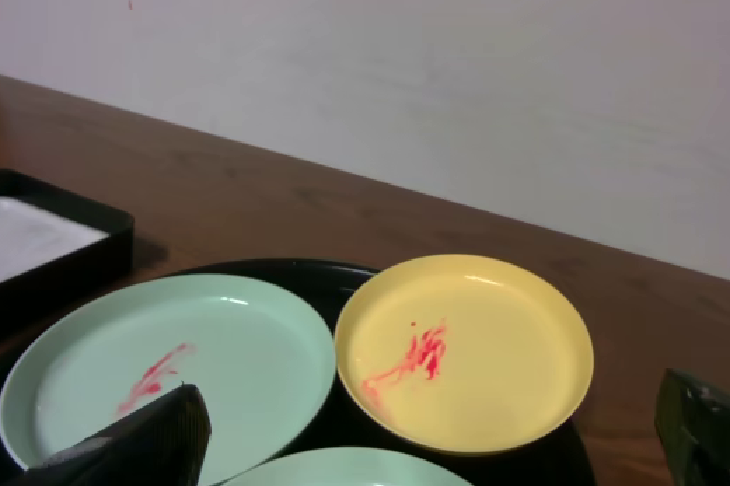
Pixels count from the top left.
Side to side, the width of the yellow plate at (464, 348) is about 7.1 inches.
The distance between the lens and the black tray at (541, 472) is 11.0 inches.
Looking through the camera, the yellow plate at (464, 348) is about 13.7 inches away.
